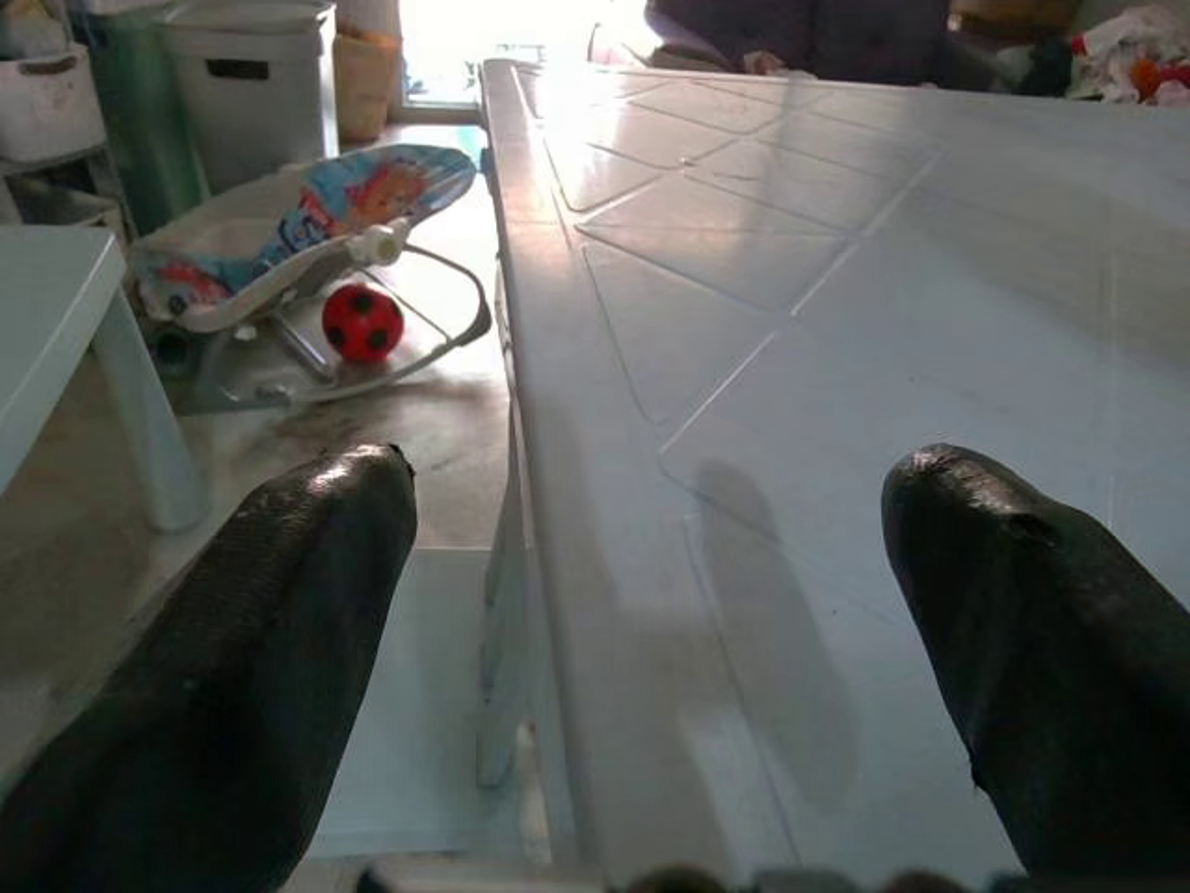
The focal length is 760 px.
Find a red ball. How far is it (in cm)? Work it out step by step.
Location: (361, 324)
Edge pixels: (331, 293), (390, 352)
Size in pixels = √((390 − 331)² + (352 − 293)²) = 83 px
Actual size ≈ 14.1 cm
Depth = focal length × actual size / size in pixels = 760 × 14.1 / 83 = 129.1 cm
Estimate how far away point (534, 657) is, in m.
0.160
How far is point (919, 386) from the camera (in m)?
0.236
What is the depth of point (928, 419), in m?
0.219
